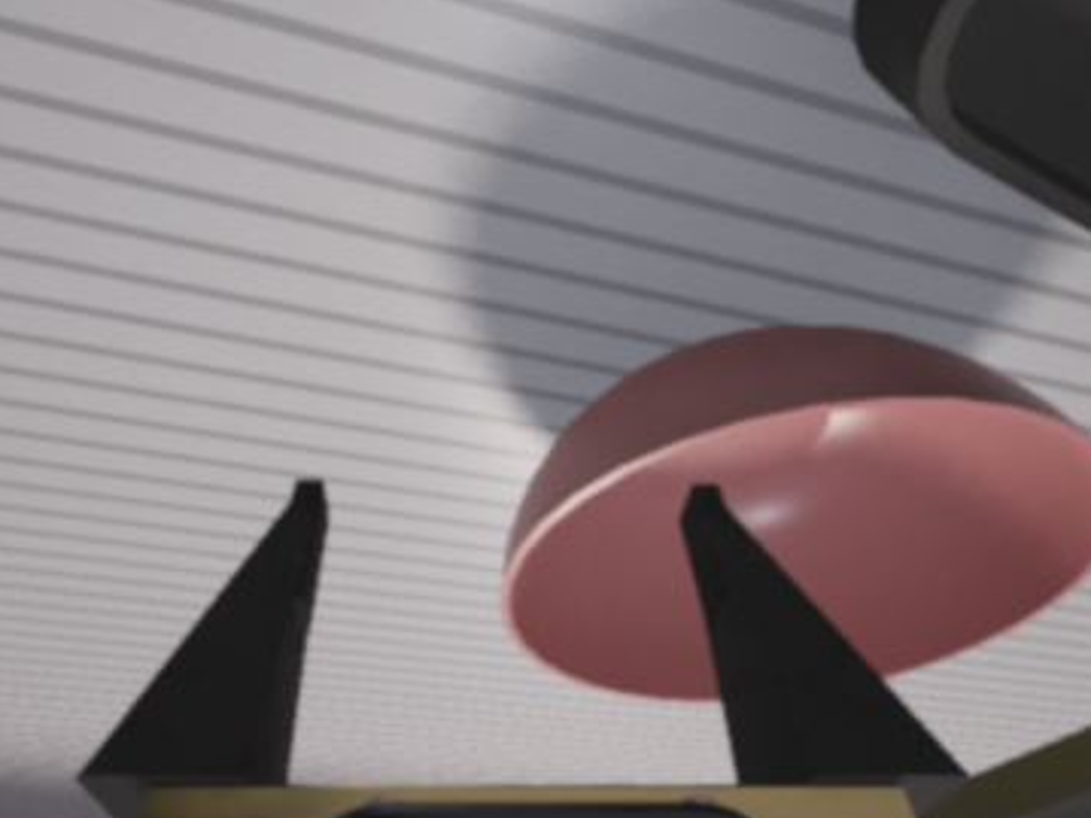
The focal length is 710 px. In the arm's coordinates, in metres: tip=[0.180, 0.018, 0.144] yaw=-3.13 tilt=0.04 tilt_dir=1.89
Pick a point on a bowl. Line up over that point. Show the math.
Bowl: at (822, 494)
Going straight down, the gripper lands at: (488, 196)
Error right in the image: about 0.145 m
Error up in the image: about -0.135 m
Image right, in the arm's axes = (cos(yaw), sin(yaw)) = (cos(-3.13), sin(-3.13)) = (-1.000, -0.012)
Image up, in the arm's axes = (-sin(yaw), cos(yaw)) = (0.012, -1.000)
Move = error right * image right + error up * image up = 0.145 * (-1.000, -0.012) + (-0.135) * (0.012, -1.000) = (-0.147, 0.133) m
Target = tip + move = (0.180, 0.018) + (-0.147, 0.133) = (0.033, 0.151) m
Distance to move = sqrt((-0.147)^2 + 0.133^2) = 0.198 m
Lined up to begin with (within 0.02 m)? 0.198 >= 0.02, so no
